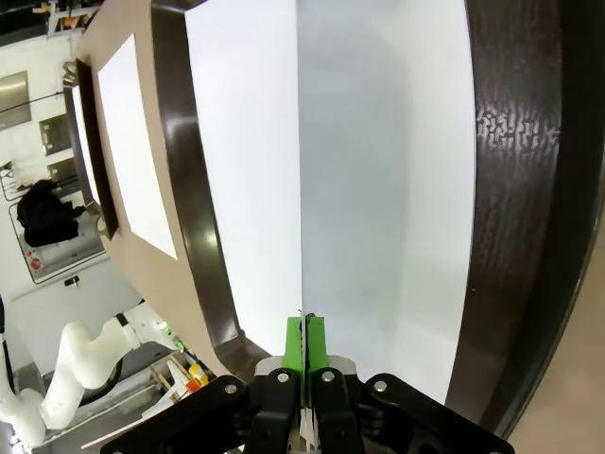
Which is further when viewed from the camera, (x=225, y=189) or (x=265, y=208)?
(x=225, y=189)

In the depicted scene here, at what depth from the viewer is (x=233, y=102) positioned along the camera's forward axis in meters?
0.215

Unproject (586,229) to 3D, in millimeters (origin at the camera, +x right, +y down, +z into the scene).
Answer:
(100, -3, 91)

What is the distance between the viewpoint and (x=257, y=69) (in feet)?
0.614

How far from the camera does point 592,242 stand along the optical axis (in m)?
0.091

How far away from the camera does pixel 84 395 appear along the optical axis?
0.791 meters

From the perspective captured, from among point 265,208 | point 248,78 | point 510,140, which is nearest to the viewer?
point 510,140

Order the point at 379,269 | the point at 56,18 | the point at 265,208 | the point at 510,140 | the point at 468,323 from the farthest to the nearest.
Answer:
the point at 56,18 → the point at 265,208 → the point at 379,269 → the point at 468,323 → the point at 510,140

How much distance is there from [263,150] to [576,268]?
0.182 m

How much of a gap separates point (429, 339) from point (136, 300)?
5135 millimetres

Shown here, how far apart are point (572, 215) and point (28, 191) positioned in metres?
4.440

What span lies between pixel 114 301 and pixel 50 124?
2591 millimetres

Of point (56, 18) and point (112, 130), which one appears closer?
point (112, 130)

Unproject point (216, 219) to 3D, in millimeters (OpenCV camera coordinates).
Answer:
(-78, -15, 292)

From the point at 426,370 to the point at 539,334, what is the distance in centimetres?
7.2

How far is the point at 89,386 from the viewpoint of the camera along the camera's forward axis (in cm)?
75.4

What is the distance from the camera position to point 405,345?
17.8 cm

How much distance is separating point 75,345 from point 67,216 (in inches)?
133.89

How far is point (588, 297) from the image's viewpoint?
0.100 m

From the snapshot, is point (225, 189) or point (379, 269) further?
point (225, 189)

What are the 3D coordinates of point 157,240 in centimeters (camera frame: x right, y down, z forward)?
(-21.7, 0.5, 46.8)

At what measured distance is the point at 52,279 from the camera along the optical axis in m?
3.626

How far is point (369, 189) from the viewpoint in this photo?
0.162 m
